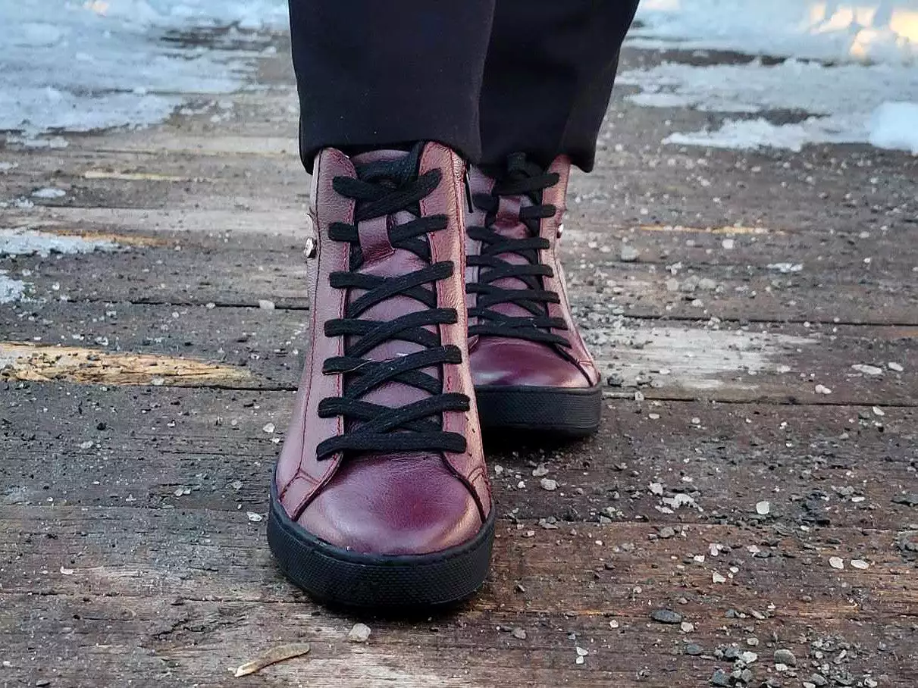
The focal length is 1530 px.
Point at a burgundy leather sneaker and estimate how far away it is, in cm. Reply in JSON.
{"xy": [386, 392], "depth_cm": 78.1}
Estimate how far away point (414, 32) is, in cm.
76.5
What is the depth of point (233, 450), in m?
0.90
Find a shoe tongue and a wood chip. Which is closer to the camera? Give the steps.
Shoe tongue: pixel (387, 268), depth ≈ 80.0 cm
Wood chip: pixel (272, 658), depth ≈ 70.5 cm
Comparison: 70.5 < 80.0
Answer: wood chip
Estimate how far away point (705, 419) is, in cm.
98.1
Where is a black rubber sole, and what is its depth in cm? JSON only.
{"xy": [377, 570], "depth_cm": 72.2}
